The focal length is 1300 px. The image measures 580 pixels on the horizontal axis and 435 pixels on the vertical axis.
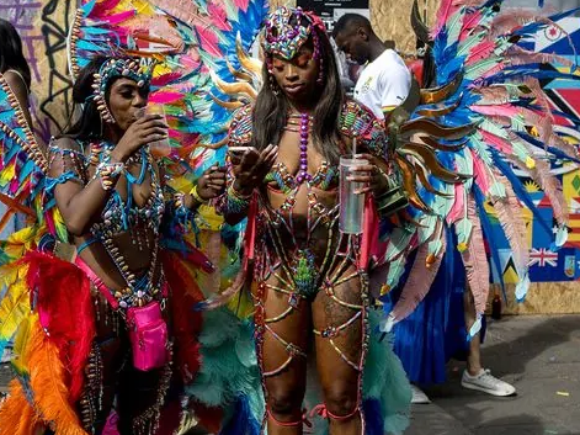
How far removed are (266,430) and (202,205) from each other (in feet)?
2.98

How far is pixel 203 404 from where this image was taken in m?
5.14

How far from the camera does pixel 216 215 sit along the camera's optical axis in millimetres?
5153

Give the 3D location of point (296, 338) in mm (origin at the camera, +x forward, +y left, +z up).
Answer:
(4787, -21, -441)

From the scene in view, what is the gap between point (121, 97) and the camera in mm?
4557

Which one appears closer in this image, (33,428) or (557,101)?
(33,428)

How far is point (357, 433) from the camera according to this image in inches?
194

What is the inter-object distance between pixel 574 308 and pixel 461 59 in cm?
492

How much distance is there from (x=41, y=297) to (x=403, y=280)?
2.03m

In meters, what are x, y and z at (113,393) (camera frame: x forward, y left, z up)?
(4.76, 0.65, -0.65)

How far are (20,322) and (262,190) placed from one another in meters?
0.99

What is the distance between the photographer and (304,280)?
4724 mm

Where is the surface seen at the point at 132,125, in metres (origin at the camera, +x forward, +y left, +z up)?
(4.44, 0.54, 0.32)

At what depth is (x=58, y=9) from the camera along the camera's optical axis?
8.39 metres

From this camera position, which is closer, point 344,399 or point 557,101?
point 344,399

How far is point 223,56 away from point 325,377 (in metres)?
1.29

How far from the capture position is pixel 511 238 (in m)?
5.07

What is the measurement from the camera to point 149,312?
4.67m

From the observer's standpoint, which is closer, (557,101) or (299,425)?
(299,425)

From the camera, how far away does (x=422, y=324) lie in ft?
23.5

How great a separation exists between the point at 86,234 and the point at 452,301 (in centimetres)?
326
